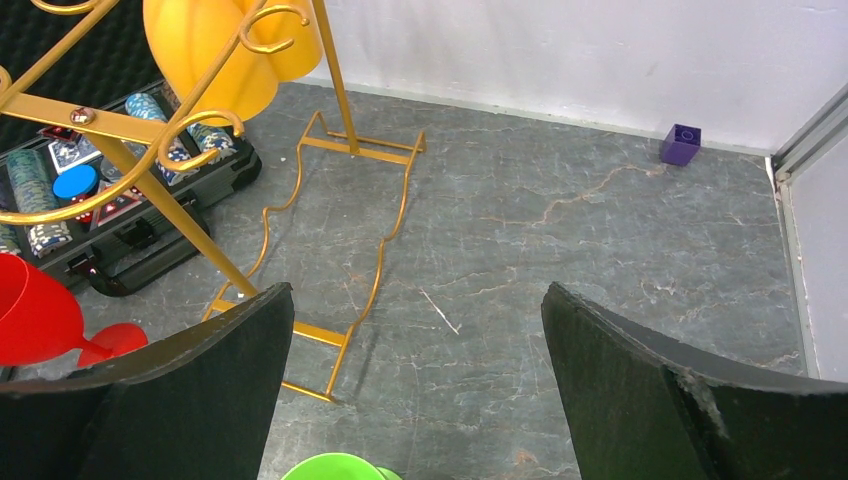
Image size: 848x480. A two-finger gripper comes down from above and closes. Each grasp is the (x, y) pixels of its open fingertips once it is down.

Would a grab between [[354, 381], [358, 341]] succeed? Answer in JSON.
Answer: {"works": false, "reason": "finger_hits_object"}

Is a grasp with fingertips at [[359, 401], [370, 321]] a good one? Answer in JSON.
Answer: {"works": false, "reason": "slips"}

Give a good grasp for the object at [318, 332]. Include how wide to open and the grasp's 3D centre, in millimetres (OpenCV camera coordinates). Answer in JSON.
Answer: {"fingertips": [[327, 363], [362, 328]], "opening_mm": 49, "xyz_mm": [-79, 109, 450]}

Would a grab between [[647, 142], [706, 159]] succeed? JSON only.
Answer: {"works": true}

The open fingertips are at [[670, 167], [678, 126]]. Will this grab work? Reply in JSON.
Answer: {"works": false, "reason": "blocked"}

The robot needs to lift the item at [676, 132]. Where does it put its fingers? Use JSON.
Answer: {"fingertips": [[654, 146], [698, 155]]}

